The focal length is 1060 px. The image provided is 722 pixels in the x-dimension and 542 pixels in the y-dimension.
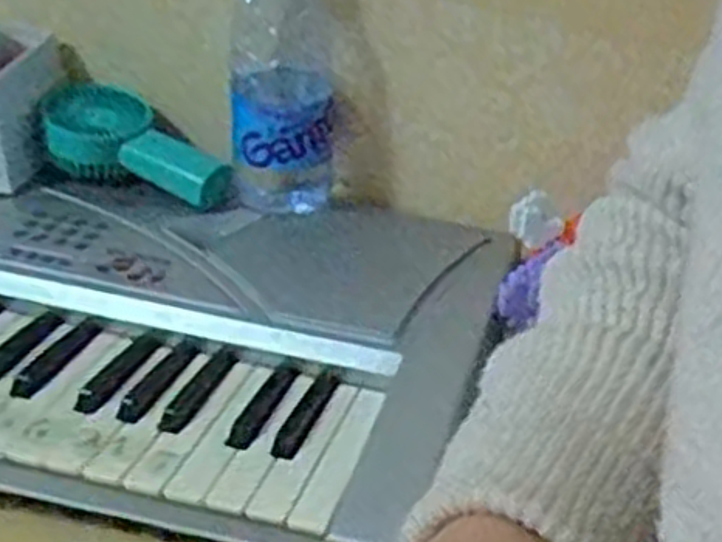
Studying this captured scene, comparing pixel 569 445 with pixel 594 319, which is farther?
pixel 594 319

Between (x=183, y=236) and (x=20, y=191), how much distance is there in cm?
12.9

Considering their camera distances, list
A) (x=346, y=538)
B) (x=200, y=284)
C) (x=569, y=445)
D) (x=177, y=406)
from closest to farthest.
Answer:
1. (x=569, y=445)
2. (x=346, y=538)
3. (x=177, y=406)
4. (x=200, y=284)

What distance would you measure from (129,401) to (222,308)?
0.302 ft

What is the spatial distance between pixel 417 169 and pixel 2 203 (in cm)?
29.6

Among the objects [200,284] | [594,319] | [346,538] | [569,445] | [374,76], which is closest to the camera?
[569,445]

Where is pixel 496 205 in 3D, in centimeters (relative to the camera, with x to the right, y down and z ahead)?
(10.0, -4.9, 78.4)

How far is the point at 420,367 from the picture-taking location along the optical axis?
65.9 cm

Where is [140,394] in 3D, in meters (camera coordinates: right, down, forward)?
(-0.129, 0.073, 0.642)

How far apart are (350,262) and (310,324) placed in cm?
7.8

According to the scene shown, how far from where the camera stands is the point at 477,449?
10.95 inches

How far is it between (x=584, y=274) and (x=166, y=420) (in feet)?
1.130

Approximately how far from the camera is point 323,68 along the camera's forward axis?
779 mm

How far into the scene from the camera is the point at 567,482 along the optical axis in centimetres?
26.2

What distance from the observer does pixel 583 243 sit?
1.200ft

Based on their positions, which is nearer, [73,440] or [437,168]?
[73,440]

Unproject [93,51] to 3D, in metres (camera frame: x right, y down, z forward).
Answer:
(-0.199, -0.164, 0.845)

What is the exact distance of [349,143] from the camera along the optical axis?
800 mm

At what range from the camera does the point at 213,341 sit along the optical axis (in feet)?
2.257

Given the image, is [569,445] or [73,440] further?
[73,440]

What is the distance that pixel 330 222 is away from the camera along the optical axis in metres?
0.792

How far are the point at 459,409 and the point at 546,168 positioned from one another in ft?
0.706

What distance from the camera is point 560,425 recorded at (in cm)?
28.1
